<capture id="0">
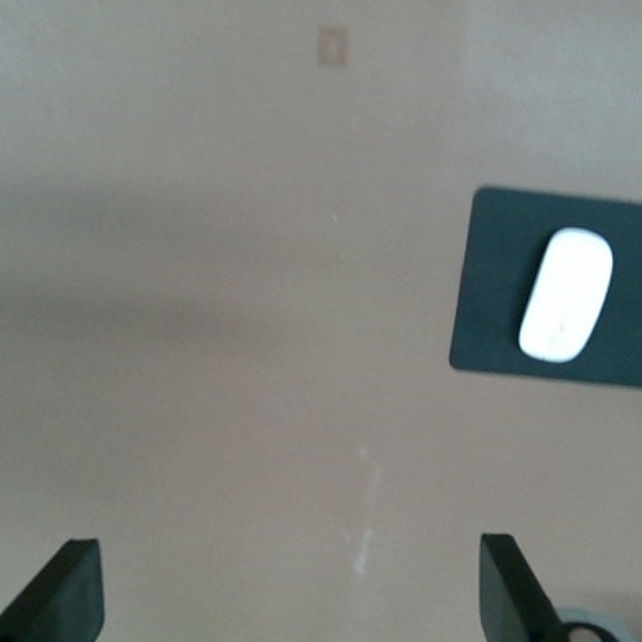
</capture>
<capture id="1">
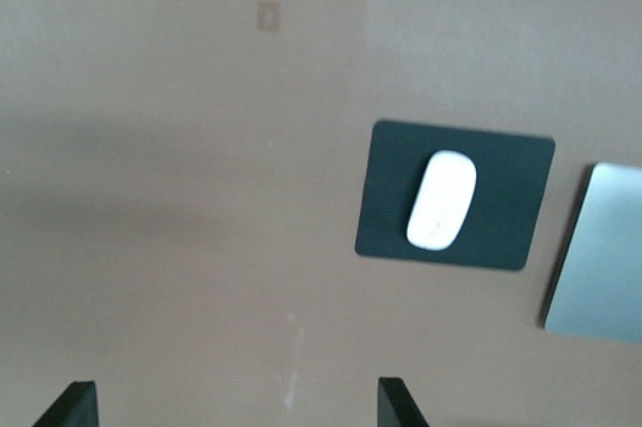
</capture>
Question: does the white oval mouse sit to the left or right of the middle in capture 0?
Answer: right

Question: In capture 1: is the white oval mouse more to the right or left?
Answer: right

